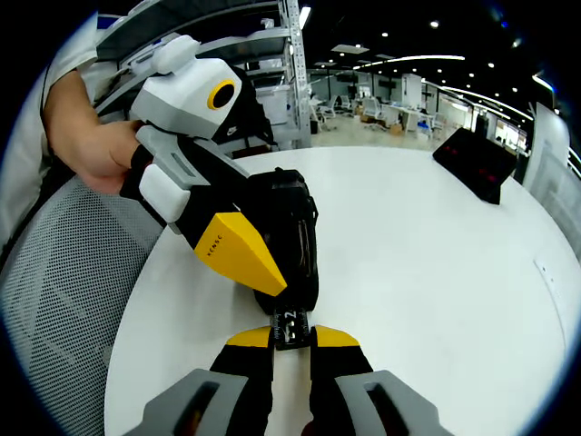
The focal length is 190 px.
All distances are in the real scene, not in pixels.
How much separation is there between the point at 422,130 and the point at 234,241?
4759mm

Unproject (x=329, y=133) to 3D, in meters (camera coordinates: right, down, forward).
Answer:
(0.691, -1.796, 3.174)

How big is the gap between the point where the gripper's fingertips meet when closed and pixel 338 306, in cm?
3.3

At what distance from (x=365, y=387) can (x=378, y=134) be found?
3842 millimetres

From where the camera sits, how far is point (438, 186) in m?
0.263

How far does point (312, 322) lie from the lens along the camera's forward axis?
0.430 feet

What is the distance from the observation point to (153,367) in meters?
0.095

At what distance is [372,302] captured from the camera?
0.135m

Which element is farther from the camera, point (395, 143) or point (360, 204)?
point (395, 143)

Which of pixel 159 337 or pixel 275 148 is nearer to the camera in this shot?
pixel 159 337

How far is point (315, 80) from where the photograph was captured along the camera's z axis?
4.210 metres

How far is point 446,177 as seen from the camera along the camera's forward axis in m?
0.292

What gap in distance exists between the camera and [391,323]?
119 mm

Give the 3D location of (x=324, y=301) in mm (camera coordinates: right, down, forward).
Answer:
(25, 55, 143)

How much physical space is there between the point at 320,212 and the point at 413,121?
4388mm

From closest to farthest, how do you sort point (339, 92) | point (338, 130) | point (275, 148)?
point (275, 148) → point (338, 130) → point (339, 92)

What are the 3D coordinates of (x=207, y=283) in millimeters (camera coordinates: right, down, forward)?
(-79, 50, 163)

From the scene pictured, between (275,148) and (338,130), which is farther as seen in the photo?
(338,130)

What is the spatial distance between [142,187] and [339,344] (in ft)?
0.425

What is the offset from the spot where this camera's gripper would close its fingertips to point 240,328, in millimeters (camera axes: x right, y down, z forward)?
(-44, 12, 3)

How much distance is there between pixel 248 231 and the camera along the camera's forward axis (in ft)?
0.322

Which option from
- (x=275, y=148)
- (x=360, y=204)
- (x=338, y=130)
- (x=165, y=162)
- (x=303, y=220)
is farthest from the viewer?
(x=338, y=130)

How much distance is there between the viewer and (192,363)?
10.4cm

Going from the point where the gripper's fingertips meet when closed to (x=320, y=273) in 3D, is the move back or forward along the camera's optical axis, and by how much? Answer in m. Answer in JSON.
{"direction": "forward", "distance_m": 0.038}

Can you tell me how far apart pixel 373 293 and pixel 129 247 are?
0.302m

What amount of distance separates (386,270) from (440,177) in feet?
0.943

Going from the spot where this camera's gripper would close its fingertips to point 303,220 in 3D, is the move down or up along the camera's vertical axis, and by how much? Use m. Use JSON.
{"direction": "up", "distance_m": 0.068}
